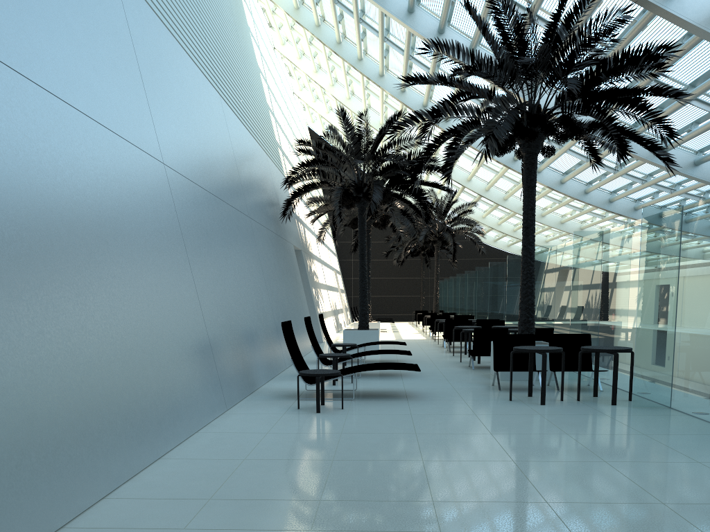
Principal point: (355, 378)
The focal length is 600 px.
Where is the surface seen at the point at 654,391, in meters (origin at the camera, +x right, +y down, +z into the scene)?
(4.01, 0.18, 8.09)

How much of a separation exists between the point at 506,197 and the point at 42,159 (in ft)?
84.1

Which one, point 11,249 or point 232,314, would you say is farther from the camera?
point 232,314

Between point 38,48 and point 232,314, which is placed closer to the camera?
point 38,48

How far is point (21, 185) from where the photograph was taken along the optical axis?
434 cm

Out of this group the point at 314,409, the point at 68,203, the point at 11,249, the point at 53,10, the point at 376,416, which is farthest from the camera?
the point at 314,409

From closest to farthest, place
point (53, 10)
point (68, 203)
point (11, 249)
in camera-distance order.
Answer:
point (11, 249) < point (68, 203) < point (53, 10)

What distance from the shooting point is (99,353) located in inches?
194

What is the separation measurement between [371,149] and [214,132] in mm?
6017

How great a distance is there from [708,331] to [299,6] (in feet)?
66.9

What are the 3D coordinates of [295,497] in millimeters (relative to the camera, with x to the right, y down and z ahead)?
(-447, 889, 4500)

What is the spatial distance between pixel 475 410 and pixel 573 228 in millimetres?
23091

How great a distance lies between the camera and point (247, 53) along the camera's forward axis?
18.1 meters

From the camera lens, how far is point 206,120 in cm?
1073

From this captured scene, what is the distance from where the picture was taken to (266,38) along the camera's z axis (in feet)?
82.6

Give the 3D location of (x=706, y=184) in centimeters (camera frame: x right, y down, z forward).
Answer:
(1004, -555, 1729)

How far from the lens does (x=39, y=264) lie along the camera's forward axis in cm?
435

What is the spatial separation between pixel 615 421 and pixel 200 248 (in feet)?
19.5

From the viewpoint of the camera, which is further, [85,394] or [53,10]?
[53,10]

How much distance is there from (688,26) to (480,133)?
3796 mm

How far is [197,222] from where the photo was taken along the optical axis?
8.69 m

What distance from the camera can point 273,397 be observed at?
9162 mm

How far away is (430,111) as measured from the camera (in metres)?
11.0
